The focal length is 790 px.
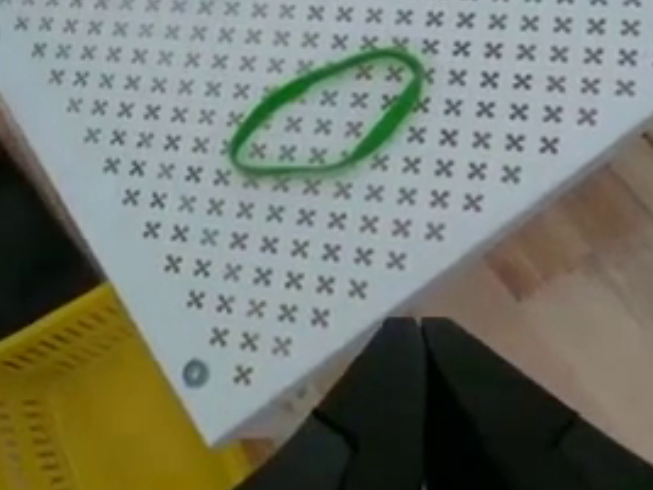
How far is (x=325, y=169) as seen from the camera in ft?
0.924

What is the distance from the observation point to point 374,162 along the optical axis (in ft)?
0.916

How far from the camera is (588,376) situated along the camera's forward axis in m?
0.376

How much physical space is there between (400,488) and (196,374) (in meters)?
0.220

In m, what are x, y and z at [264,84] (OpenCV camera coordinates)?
(-0.023, -0.061, 0.297)

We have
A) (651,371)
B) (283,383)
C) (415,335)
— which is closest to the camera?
(415,335)

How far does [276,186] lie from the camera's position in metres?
0.287

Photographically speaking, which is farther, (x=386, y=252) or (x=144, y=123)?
(x=144, y=123)

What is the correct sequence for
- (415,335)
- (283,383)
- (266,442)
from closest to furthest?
1. (415,335)
2. (283,383)
3. (266,442)

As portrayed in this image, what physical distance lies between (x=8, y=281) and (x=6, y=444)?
104 mm

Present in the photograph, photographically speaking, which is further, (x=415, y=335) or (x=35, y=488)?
(x=35, y=488)

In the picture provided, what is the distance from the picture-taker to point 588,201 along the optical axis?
0.394 meters

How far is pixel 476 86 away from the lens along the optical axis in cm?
27.8

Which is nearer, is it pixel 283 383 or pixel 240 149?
pixel 283 383

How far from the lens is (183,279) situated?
285 mm

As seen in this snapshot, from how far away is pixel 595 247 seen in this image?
389mm

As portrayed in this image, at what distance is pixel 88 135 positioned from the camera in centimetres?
30.9

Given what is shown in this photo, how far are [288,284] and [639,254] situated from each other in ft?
0.647

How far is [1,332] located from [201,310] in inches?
8.65

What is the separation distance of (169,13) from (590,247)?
8.96 inches

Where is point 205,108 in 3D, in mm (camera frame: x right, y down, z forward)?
(-46, -52, 300)

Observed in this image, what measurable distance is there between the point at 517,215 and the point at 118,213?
146 millimetres

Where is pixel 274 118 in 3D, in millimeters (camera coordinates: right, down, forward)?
(-19, -47, 292)
